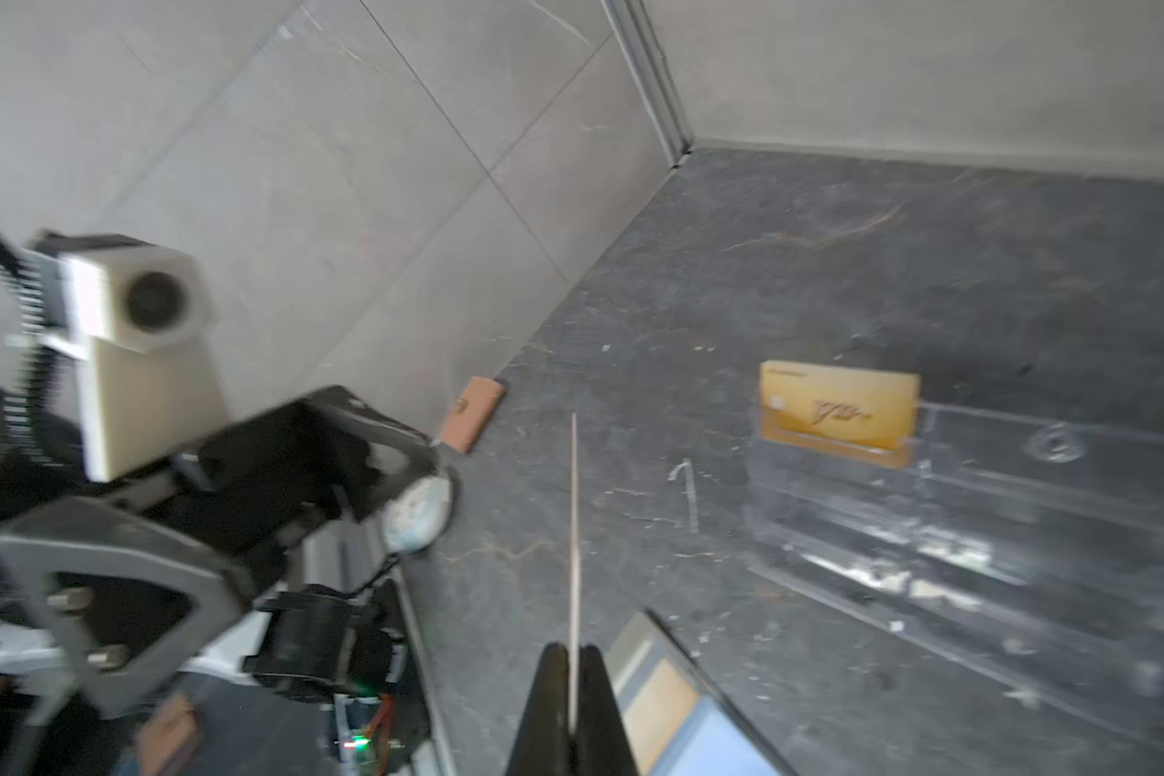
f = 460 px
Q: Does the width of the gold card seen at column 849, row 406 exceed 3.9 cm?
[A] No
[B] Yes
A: B
